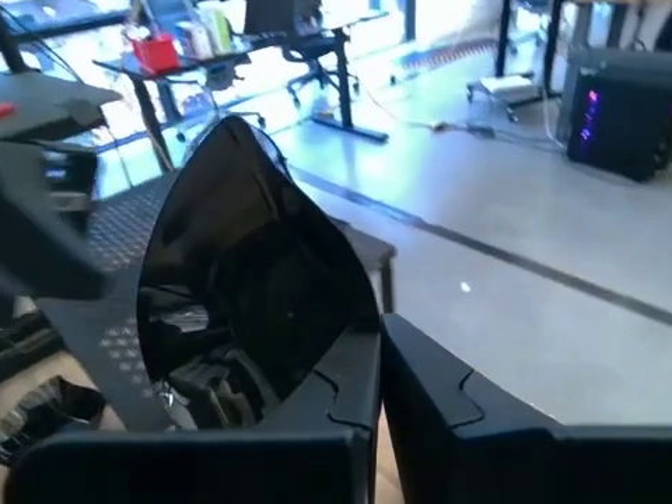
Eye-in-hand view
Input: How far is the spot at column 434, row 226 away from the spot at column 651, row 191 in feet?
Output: 3.7 feet.
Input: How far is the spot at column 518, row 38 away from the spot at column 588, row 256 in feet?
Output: 9.6 feet.
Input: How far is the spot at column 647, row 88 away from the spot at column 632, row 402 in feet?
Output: 5.4 feet.
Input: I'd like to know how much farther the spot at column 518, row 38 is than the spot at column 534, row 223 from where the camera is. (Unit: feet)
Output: 6.2 feet.
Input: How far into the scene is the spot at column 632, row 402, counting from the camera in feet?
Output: 4.4 feet.
